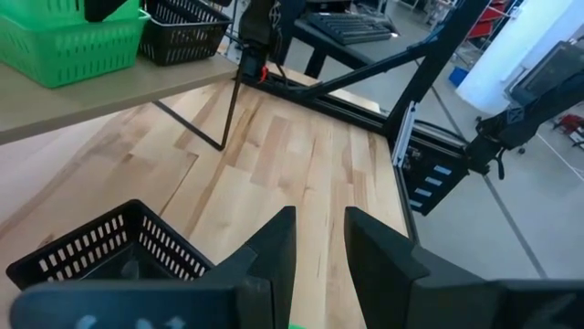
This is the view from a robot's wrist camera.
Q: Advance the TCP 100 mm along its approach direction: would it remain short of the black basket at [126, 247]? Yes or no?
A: Yes
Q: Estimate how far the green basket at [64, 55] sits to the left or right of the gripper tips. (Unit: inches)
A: 7.7 in to the left
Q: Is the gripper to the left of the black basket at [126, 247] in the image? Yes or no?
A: No
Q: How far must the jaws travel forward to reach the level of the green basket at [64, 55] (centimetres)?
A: 15.6 cm
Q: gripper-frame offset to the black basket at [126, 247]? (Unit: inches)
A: 7.6 in to the left, then 5.3 in down, then 6.8 in forward
